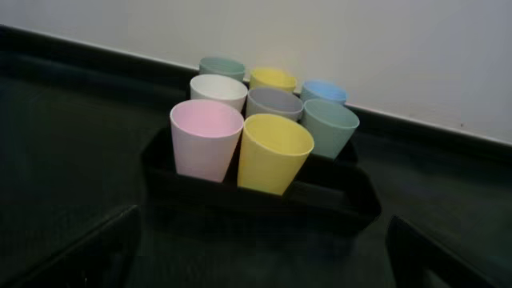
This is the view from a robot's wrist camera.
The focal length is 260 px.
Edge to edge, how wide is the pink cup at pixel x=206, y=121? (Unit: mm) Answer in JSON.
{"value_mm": 66}

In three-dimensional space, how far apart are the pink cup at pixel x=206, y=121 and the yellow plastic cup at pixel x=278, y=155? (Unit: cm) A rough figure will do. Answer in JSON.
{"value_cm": 10}

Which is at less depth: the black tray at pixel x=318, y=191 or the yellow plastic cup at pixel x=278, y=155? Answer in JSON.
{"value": "yellow plastic cup"}

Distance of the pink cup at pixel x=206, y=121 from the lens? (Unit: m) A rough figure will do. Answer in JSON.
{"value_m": 0.32}

